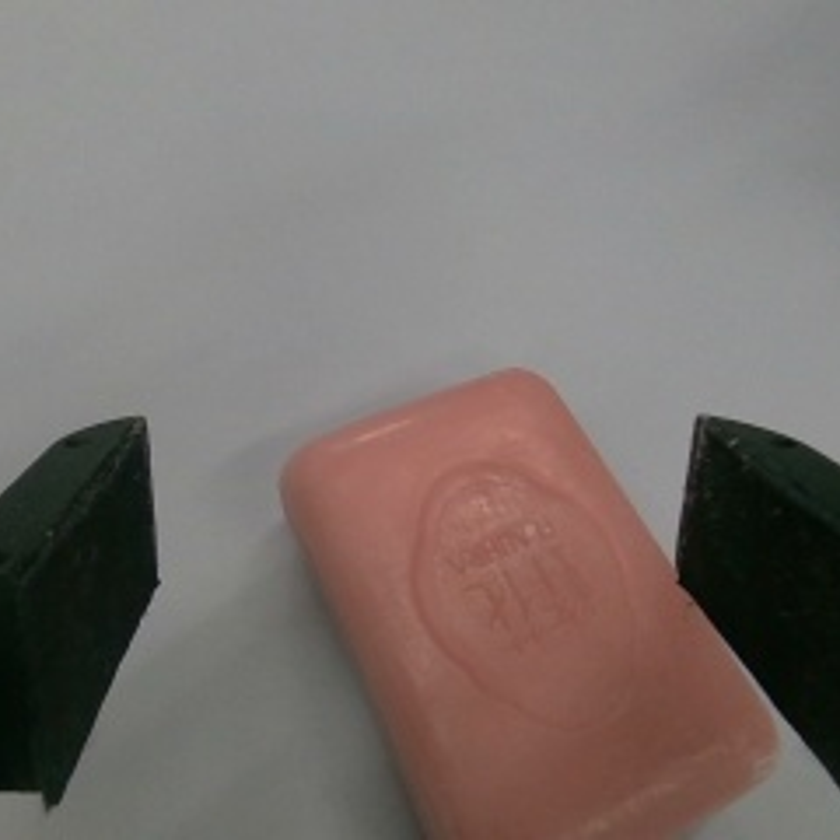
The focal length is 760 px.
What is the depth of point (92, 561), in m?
0.08
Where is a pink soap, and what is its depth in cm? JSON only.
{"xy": [575, 719], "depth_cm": 10.6}
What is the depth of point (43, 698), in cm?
6.8
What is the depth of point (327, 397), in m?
0.16
